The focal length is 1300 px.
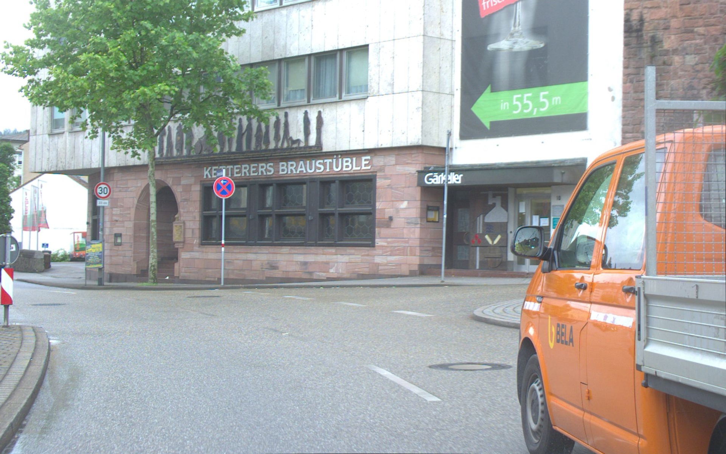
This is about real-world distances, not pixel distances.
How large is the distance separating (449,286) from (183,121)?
1288 cm

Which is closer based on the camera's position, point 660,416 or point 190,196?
point 660,416

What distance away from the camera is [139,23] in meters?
38.9

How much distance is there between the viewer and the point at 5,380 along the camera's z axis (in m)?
12.3

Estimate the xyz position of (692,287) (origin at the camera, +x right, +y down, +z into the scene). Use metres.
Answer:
(1.34, 0.26, 5.22)

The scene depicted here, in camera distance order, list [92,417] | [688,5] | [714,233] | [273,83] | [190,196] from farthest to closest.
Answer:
[190,196] → [273,83] → [688,5] → [92,417] → [714,233]

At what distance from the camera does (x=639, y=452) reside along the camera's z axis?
596 cm

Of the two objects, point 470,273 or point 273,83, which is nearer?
point 470,273

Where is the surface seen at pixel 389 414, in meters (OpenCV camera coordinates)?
(0.24, 1.57, 10.69)

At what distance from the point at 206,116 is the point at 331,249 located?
18.9 ft

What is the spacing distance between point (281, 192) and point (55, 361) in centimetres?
2972

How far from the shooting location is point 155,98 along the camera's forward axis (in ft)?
122

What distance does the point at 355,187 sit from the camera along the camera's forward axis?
4084 cm

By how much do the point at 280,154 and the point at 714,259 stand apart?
37849 millimetres

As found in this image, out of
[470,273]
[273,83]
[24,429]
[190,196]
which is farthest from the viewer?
[190,196]

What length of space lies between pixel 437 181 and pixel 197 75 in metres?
7.98

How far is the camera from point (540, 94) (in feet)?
119

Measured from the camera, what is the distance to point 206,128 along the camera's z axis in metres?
39.9

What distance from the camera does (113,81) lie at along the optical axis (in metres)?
37.9

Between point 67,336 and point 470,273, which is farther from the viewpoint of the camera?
point 470,273

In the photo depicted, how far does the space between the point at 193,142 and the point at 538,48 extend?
1533 centimetres

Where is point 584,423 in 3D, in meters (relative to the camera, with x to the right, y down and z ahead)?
(1.23, 1.09, 7.10)

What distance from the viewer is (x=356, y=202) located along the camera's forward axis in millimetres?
40901
